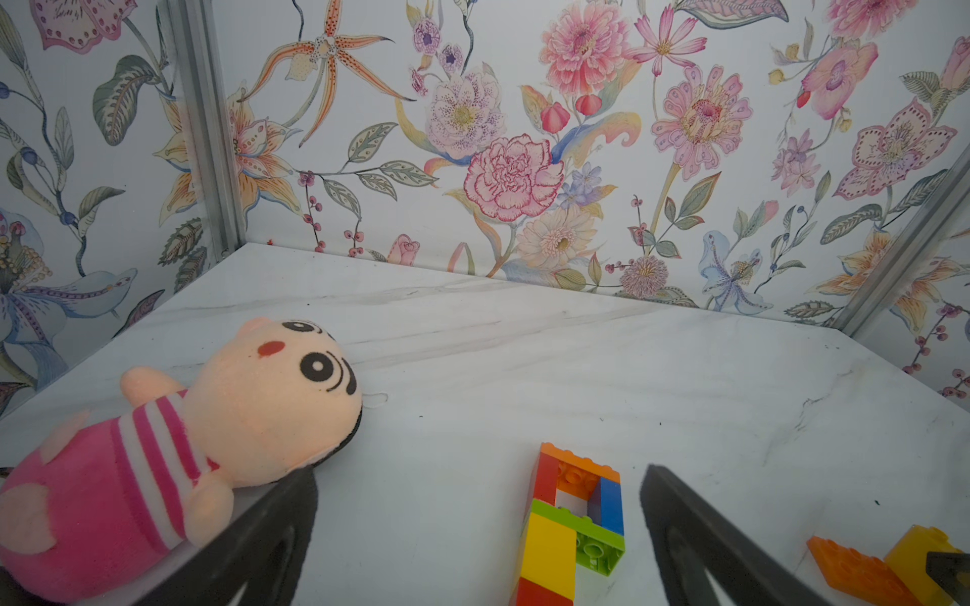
From where this photo was taken, how far away is the pink plush doll? Answer in a sentence.
=> Along the camera's viewing axis, the pink plush doll is 172 mm out.
lateral offset of the pink plush doll from the gripper fingers? Answer in a sentence.
=> The side offset from the fingertips to the pink plush doll works out to 181 mm to the left.
Looking through the gripper camera, what's the vertical distance between the gripper's aim line and the pink plush doll? Answer in a sentence.
=> To bring the jaws onto the pink plush doll vertically in the wrist view, the gripper should travel 71 mm down.
